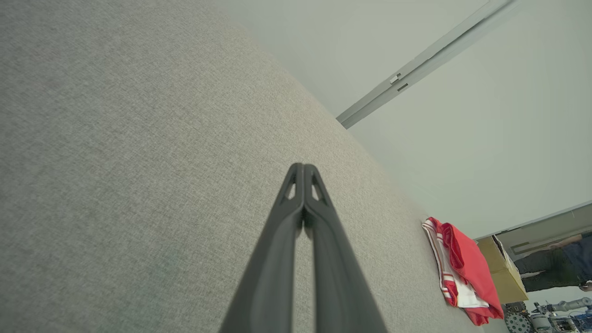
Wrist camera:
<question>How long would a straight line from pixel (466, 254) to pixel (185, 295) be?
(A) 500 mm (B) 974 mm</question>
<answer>A</answer>
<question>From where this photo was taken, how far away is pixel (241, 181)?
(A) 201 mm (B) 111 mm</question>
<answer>A</answer>
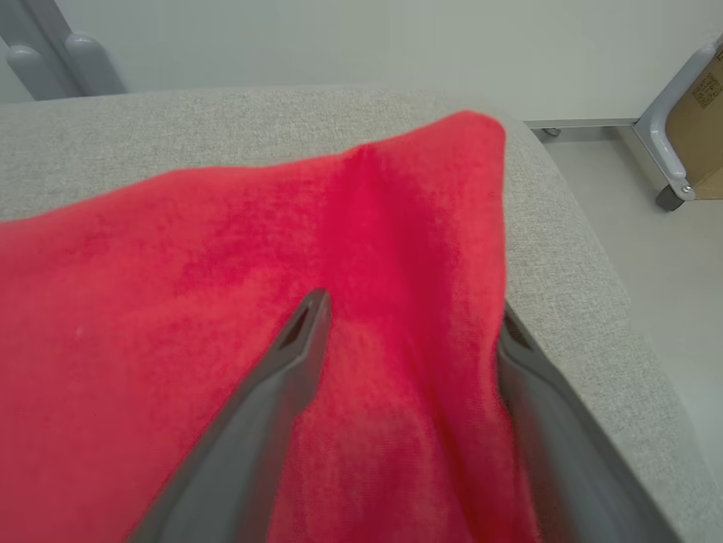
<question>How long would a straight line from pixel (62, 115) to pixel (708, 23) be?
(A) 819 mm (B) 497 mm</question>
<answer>A</answer>
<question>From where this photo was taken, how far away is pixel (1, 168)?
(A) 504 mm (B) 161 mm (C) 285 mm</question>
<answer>B</answer>
